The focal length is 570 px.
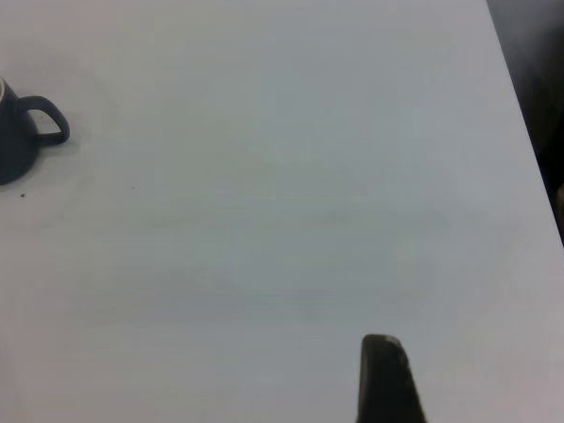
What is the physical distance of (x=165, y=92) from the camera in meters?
0.643

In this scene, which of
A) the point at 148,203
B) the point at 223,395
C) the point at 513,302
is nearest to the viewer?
the point at 223,395

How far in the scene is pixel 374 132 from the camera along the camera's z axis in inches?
23.98

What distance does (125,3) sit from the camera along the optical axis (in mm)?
725

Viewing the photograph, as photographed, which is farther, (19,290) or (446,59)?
(446,59)

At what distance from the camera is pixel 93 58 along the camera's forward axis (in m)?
0.672

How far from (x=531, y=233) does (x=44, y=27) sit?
595 mm

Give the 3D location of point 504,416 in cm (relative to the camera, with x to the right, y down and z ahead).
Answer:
(17.3, 16.0, 45.3)

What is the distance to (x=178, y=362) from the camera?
47.7 cm

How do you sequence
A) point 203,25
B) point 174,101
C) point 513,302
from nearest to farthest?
point 513,302
point 174,101
point 203,25

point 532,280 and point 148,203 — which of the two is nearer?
point 532,280

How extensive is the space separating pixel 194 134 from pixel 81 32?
0.217 meters

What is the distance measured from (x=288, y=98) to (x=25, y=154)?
0.278 meters

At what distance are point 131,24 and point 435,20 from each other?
36.7 centimetres

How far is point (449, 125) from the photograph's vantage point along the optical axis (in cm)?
61.4

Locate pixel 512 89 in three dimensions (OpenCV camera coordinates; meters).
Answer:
(0.252, -0.134, 0.642)

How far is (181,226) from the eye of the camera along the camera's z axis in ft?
1.798

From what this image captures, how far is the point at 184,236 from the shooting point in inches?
21.35

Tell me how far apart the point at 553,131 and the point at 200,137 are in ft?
1.875

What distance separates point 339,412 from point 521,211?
262mm

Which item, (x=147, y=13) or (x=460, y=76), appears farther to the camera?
(x=147, y=13)

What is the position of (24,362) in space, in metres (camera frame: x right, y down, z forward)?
(-0.215, 0.126, 0.477)

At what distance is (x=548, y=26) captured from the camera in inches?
33.89
